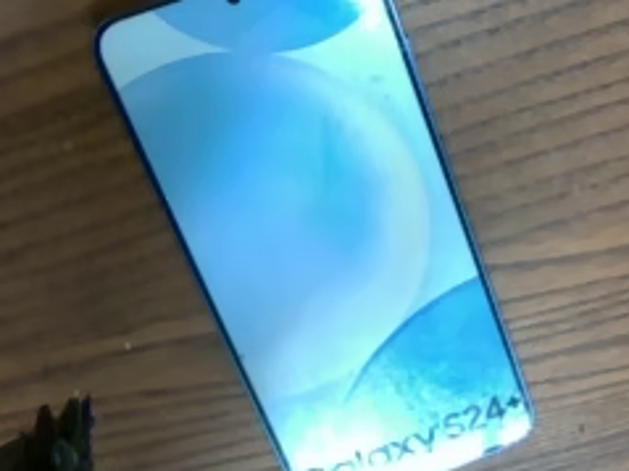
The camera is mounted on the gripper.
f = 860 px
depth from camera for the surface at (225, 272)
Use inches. Looks like 9.7 inches.
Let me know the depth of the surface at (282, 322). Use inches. Estimated at 9.9 inches.
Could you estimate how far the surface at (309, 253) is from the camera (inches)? Its depth is about 9.6 inches.
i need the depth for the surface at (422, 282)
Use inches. It's about 9.8 inches away.
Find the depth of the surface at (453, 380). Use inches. 10.2 inches from the camera.
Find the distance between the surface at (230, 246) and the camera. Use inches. It's about 9.6 inches away.
